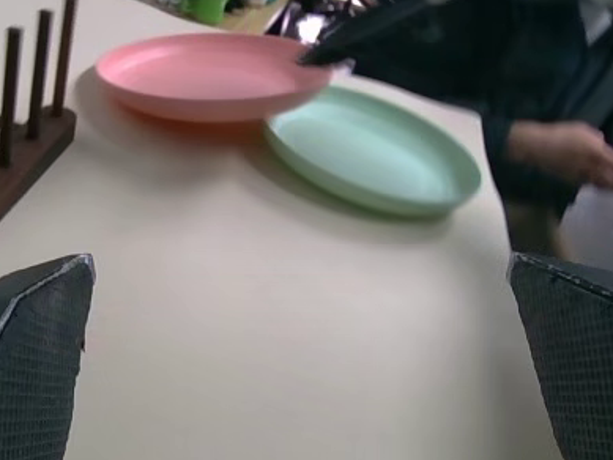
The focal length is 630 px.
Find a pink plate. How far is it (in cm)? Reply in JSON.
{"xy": [210, 76], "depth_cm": 53.0}
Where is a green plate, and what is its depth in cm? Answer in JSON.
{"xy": [364, 148], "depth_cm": 52.3}
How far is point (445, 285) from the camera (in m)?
0.381
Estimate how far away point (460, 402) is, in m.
0.299
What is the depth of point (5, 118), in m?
0.335
